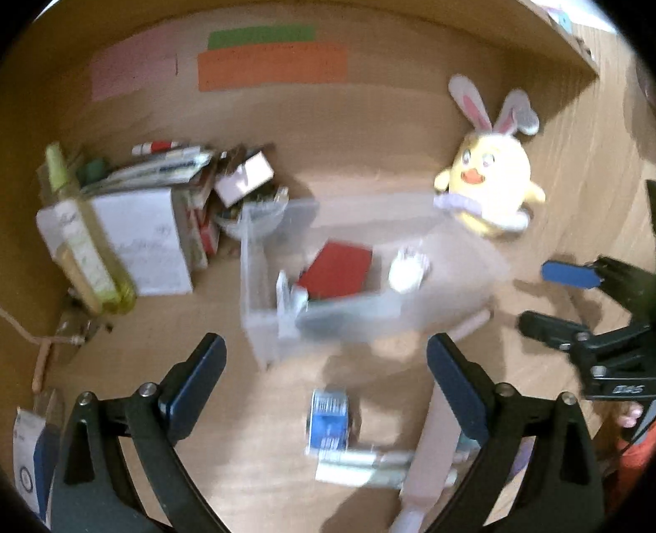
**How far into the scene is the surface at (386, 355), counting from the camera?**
9.0 inches.

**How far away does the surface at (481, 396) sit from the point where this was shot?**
2.5 inches.

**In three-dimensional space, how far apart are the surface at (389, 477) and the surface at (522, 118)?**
20.1 inches.

